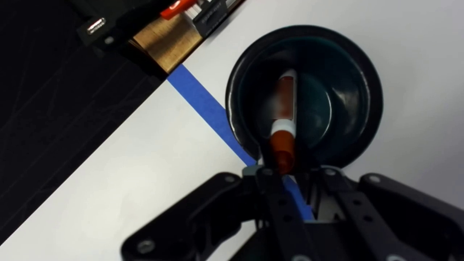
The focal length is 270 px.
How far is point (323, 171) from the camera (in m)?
0.127
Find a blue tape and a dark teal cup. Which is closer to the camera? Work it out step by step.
Blue tape: pixel (189, 87), depth ≈ 28.0 cm
Dark teal cup: pixel (339, 100), depth ≈ 20.5 cm
Compare the depths: 20.5 < 28.0
Closer to the camera: dark teal cup
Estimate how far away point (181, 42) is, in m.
0.282
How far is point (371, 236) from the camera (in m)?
0.078
